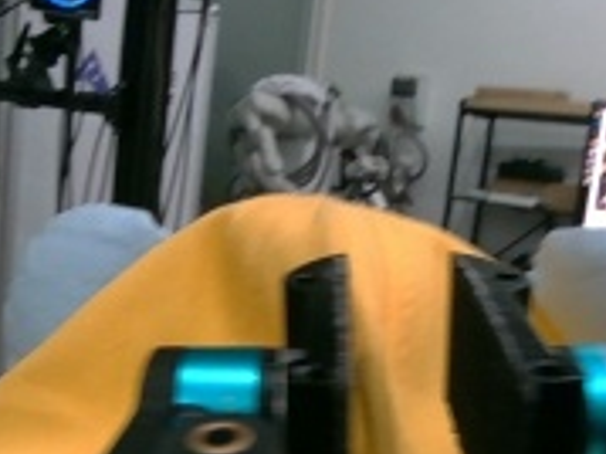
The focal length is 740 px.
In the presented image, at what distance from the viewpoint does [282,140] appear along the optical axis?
3.230 m

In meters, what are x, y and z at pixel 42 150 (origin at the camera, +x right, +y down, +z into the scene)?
(-0.715, -0.206, 2.063)

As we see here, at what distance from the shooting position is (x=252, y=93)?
311.1cm

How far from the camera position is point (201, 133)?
104.16 inches

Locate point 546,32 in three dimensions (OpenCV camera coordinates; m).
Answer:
(1.069, -0.849, 3.253)

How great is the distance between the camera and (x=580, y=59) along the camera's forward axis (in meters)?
3.164

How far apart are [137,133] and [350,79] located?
2.482 meters

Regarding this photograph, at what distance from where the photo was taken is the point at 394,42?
12.280 ft

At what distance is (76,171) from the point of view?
165.1 centimetres

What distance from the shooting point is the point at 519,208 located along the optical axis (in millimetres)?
3466

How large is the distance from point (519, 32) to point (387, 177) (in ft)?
2.860

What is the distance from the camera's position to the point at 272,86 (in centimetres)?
318.1

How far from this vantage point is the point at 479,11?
3455mm

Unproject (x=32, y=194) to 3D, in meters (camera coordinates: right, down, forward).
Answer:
(-0.745, -0.086, 2.061)

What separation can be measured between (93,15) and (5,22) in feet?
2.935
